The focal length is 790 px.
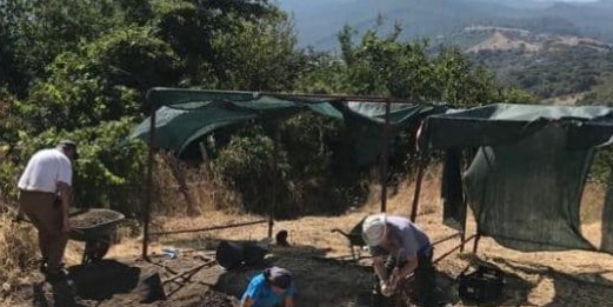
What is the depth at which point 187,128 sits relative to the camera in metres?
9.86

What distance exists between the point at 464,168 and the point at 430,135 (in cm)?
102

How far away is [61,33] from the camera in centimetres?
1786

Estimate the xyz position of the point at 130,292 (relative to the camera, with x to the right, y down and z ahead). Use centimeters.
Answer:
(-188, 149, 852)

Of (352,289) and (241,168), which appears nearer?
(352,289)

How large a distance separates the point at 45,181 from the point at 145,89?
7.50 meters

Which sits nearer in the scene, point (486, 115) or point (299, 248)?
point (486, 115)

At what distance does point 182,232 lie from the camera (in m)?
10.3

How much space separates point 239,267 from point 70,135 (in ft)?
14.3

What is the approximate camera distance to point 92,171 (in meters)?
11.3

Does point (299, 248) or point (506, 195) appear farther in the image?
point (299, 248)

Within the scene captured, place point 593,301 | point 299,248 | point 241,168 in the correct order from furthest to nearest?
point 241,168
point 299,248
point 593,301

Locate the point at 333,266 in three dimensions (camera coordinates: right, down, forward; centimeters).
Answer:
(32, 134, 932)

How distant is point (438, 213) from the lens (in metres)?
12.4

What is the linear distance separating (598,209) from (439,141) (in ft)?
13.3

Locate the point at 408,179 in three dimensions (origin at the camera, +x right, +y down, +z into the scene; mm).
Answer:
(1857, 470, 14249)

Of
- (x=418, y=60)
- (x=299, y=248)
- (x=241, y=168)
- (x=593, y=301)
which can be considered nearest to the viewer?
(x=593, y=301)

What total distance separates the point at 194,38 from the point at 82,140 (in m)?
6.71

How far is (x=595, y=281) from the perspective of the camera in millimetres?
8787

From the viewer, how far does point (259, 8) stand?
21819mm

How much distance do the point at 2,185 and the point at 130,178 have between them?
2.13 meters

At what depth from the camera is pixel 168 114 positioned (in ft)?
32.3

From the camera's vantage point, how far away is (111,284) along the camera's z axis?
864cm
